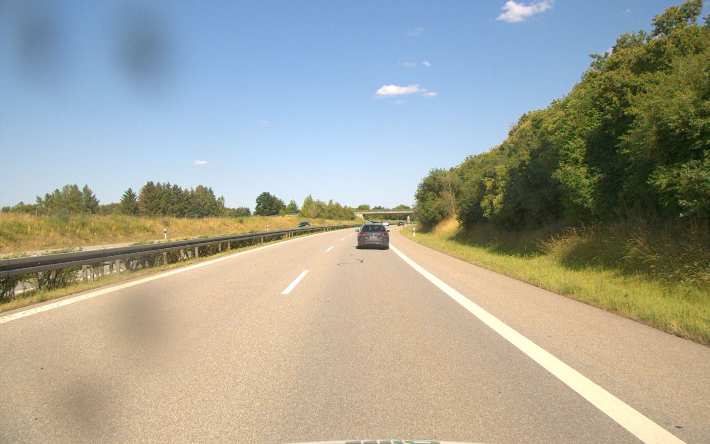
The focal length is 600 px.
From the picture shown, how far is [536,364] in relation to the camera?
656cm

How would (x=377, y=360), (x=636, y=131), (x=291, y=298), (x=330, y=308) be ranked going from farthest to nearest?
1. (x=636, y=131)
2. (x=291, y=298)
3. (x=330, y=308)
4. (x=377, y=360)

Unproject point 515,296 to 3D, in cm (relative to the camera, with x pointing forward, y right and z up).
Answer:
(1255, 326, -156)

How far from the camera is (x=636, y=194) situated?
20933 millimetres

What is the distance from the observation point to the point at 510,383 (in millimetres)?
5738

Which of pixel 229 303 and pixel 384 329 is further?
pixel 229 303

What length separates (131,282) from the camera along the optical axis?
1387 cm

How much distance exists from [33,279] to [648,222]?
18.1 m

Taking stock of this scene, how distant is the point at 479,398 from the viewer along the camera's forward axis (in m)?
5.22

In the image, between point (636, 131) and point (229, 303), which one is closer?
point (229, 303)

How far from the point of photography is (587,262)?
804 inches

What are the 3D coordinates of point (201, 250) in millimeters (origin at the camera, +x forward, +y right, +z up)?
(25815, -6882, -1317)

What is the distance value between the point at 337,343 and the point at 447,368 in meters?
1.72

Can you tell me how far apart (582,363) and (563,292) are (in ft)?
23.5

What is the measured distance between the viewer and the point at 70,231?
49289 mm

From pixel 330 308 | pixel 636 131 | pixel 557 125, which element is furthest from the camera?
pixel 557 125

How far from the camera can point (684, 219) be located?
58.5 ft

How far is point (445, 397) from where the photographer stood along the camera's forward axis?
5245 millimetres

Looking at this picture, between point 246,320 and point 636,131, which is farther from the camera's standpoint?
point 636,131

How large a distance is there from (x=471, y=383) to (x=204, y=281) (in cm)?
1004

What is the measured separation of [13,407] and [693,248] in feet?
51.7

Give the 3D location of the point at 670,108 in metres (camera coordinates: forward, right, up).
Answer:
(16.16, 8.38, 2.85)

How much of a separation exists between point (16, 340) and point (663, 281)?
47.7 ft
